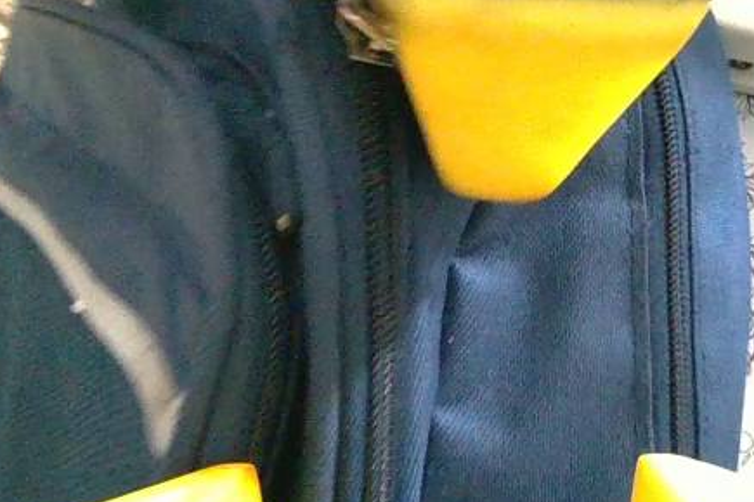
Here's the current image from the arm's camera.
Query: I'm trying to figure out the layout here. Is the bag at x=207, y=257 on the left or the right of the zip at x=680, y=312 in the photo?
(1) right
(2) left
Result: (2)
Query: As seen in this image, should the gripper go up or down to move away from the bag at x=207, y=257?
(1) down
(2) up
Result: (1)
